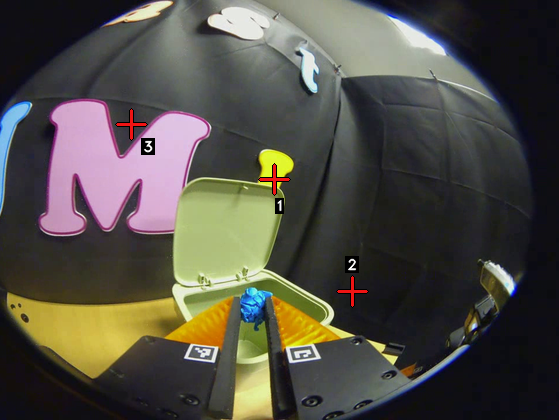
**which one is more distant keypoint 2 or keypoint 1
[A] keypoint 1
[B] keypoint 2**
[B] keypoint 2

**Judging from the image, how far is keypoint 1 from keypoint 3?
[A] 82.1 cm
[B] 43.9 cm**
[B] 43.9 cm

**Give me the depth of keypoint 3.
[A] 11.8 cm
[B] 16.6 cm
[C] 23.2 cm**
[C] 23.2 cm

